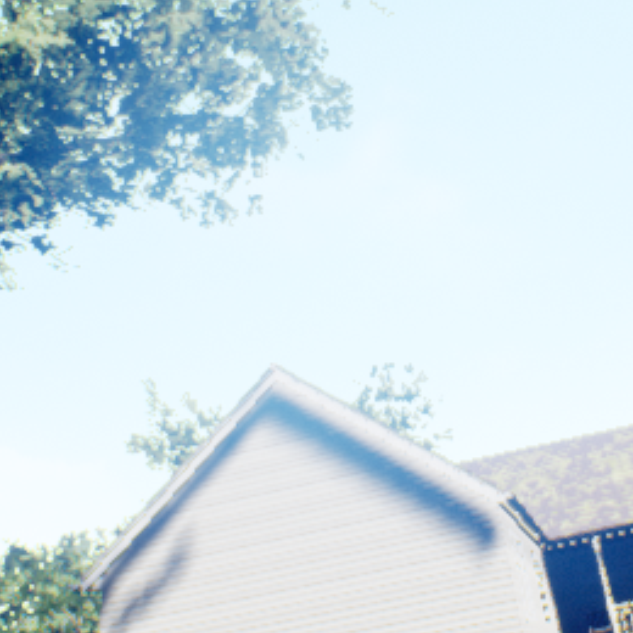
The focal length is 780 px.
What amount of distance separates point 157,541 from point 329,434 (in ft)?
16.7

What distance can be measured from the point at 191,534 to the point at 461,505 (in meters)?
6.97

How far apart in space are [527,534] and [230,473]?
9.26 m

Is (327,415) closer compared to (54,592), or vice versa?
(327,415)

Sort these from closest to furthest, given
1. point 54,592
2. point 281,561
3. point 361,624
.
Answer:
point 361,624
point 281,561
point 54,592

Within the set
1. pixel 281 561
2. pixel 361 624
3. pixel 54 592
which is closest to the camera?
pixel 361 624

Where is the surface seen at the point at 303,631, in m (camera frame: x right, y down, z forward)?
(-0.09, 7.22, 19.26)

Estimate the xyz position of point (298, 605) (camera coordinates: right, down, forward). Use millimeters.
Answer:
(-214, 6705, 19509)

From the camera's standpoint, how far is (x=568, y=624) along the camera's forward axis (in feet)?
92.9

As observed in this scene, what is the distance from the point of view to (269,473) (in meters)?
21.0

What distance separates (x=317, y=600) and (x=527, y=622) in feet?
16.3

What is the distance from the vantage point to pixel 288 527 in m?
20.3

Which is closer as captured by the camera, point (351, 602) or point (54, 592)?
point (351, 602)

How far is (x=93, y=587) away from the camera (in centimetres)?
2121

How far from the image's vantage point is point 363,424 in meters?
19.9

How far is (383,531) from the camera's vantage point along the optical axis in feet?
63.5

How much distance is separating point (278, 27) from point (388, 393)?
3313cm

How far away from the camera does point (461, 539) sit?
18615mm

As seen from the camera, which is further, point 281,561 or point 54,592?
point 54,592

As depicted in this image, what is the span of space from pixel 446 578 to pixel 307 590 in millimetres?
3369

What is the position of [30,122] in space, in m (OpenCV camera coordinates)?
(-6.47, -4.60, 19.11)

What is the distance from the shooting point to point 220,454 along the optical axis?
2166 centimetres

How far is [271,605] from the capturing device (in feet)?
64.8
